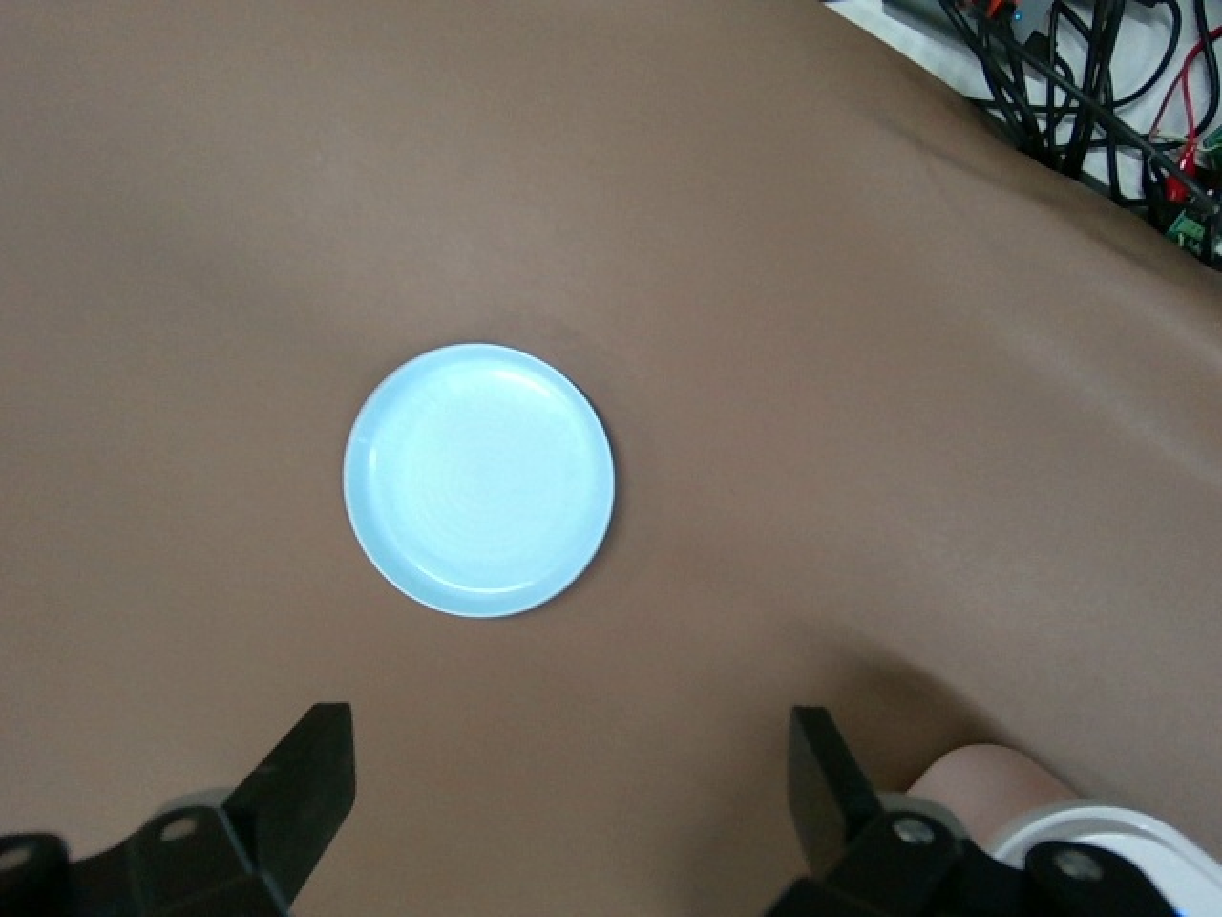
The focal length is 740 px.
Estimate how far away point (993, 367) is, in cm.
49.4
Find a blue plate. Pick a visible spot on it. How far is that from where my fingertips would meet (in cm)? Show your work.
Where the fingertips would meet: pixel (570, 746), depth ≈ 16.4 cm
Blue plate: pixel (478, 459), depth ≈ 51.2 cm
Ahead = object depth - fingertip depth = 51.2 - 16.4 = 34.8 cm
Right of the fingertips ≈ -8.5 cm
Down from the fingertips ≈ -6.7 cm
Straight-line distance = sqrt(ahead^2 + right^2 + down^2) = sqrt(34.8^2 + (-8.5)^2 + (-6.7)^2) = 36.4 cm
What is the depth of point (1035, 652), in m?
0.503
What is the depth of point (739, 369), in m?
0.504
